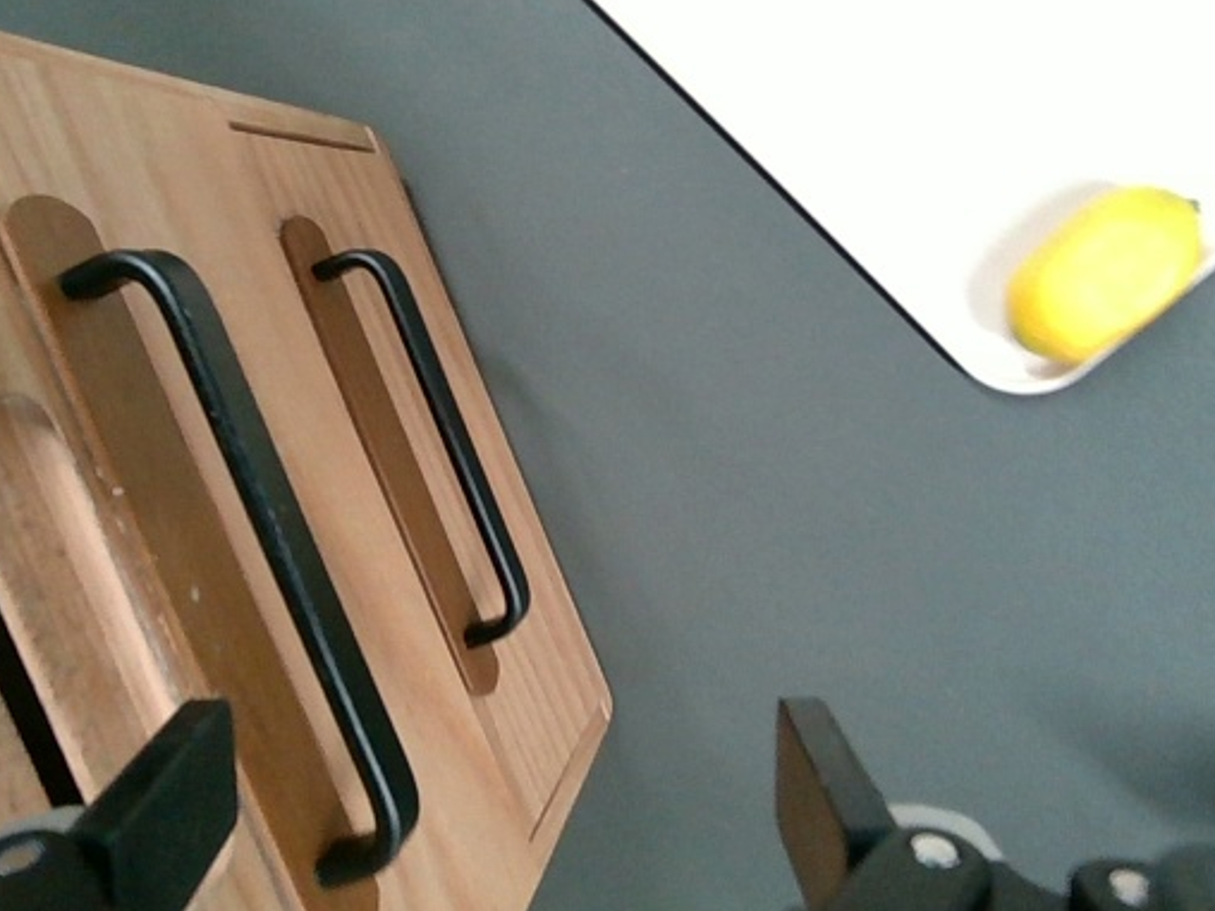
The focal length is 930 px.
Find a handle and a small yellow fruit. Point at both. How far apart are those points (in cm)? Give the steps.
Handle: at (163, 273), depth ≈ 22.0 cm
Small yellow fruit: at (1120, 261), depth ≈ 36.2 cm
Difference across the image ≈ 31.9 cm
Depth difference = 36.2 − 22.0 = 14.2 cm
Distance = √(difference across the image² + depth difference²) = √(31.9² + 14.2²) = 34.9 cm
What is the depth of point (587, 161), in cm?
46.1
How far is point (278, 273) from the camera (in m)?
0.335
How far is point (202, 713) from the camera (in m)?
0.132
